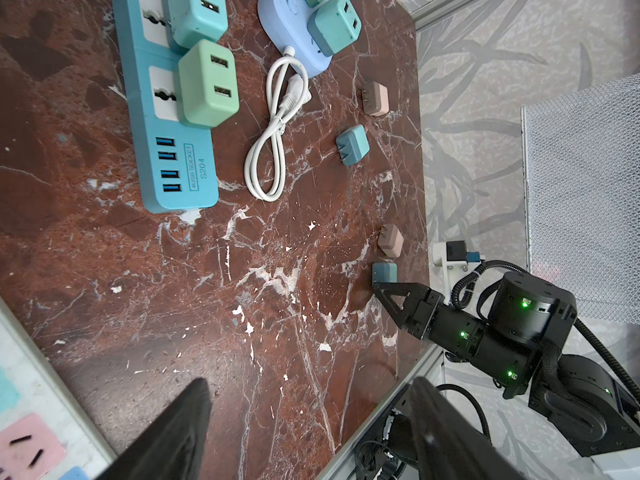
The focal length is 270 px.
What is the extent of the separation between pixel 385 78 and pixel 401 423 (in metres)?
0.584

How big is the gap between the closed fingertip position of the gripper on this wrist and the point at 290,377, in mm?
257

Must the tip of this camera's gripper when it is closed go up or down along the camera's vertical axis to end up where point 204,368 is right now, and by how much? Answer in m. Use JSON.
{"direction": "down", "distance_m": 0.060}

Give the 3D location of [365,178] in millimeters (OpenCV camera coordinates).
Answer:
(76, -97, 457)

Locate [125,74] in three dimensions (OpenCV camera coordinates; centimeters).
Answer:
(-14.6, -11.6, 19.5)

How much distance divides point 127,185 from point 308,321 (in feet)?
0.799

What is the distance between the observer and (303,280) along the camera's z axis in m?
0.344

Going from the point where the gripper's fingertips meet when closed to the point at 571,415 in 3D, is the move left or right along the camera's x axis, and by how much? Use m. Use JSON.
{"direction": "right", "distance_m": 0.256}

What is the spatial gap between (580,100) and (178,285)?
2.209ft

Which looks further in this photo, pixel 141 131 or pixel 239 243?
pixel 239 243

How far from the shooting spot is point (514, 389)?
1.082 ft

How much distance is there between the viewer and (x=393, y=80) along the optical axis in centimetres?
53.5

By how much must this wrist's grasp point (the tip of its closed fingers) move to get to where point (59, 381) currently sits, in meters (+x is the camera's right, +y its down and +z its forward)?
(-0.157, 0.031, 0.066)

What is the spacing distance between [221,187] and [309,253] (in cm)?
14.1

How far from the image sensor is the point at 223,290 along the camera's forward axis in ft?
0.854

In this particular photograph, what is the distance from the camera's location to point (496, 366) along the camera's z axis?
13.15 inches

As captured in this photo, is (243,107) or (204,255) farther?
(243,107)

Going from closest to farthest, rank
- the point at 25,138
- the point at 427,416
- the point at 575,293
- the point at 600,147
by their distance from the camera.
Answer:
1. the point at 427,416
2. the point at 25,138
3. the point at 600,147
4. the point at 575,293

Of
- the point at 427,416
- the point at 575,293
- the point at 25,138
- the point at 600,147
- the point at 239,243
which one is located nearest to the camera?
the point at 427,416

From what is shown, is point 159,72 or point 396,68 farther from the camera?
point 396,68

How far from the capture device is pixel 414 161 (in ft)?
2.011

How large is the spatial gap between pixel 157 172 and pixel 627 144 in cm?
70.5

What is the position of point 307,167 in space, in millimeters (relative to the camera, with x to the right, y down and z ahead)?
(-18, -89, 351)

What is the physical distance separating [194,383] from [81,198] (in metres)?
0.170

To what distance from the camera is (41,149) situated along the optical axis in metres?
0.165

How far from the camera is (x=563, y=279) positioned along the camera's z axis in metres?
0.551

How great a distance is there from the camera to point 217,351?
0.838 feet
